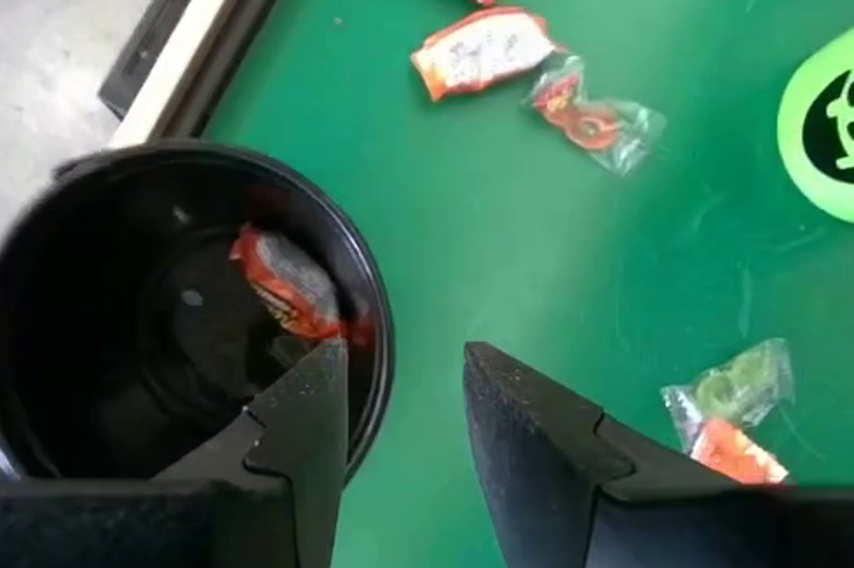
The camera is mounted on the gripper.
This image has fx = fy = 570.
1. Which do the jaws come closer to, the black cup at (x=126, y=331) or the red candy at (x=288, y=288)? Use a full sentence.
Comparing distances from the fingertips to the black cup at (x=126, y=331) and to the red candy at (x=288, y=288), the shorter one belongs to the red candy.
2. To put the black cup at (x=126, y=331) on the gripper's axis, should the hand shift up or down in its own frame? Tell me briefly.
It's down in the gripper's frame.
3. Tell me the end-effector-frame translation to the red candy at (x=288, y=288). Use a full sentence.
The gripper should go 46 mm left, 53 mm down and 169 mm forward.
